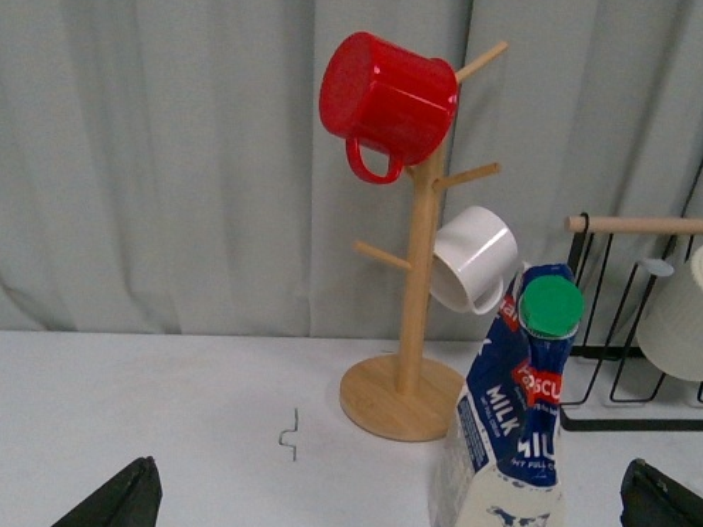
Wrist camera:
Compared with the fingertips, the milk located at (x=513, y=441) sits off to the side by 9.2 cm to the right.
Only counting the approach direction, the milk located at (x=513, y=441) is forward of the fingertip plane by 16.3 cm.
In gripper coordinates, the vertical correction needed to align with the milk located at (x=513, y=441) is 13.0 cm down.
